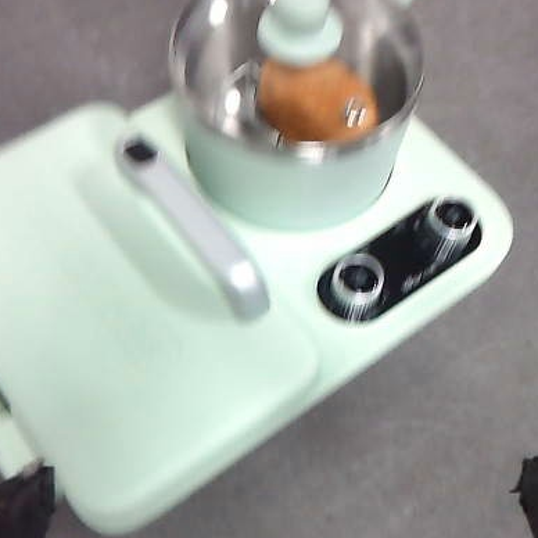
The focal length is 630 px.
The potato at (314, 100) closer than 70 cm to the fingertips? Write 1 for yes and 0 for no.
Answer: 1
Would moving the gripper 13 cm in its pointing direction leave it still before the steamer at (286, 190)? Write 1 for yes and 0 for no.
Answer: 1
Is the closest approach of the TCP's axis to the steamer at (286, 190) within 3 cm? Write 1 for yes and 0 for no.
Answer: 1
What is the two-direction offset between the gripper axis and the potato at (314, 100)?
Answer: 1.4 cm to the right, 6.7 cm up
